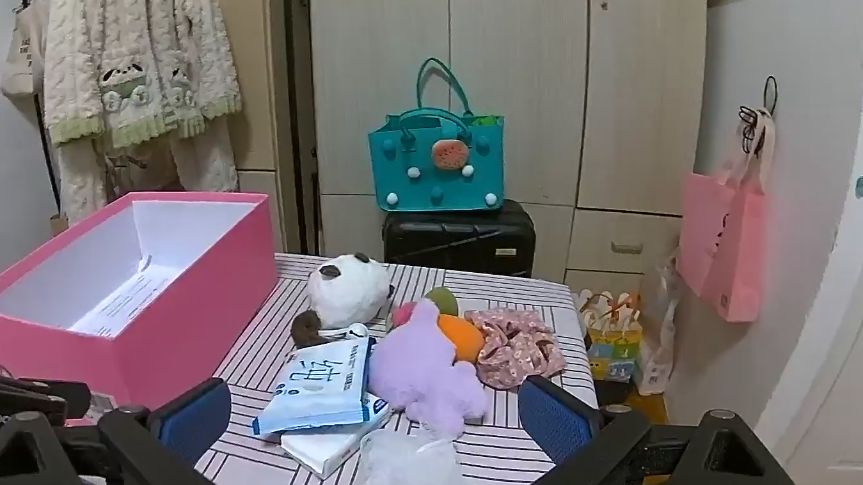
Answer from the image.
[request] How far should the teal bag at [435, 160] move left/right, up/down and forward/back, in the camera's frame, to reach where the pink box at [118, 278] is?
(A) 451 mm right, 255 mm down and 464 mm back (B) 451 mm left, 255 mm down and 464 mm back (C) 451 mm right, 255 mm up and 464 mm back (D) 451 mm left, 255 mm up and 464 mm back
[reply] (B)
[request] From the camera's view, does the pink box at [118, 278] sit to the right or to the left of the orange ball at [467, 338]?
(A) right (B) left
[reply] (B)
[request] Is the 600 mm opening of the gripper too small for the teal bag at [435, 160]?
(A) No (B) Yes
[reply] (A)
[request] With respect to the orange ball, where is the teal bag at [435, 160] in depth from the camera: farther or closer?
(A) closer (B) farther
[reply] (B)
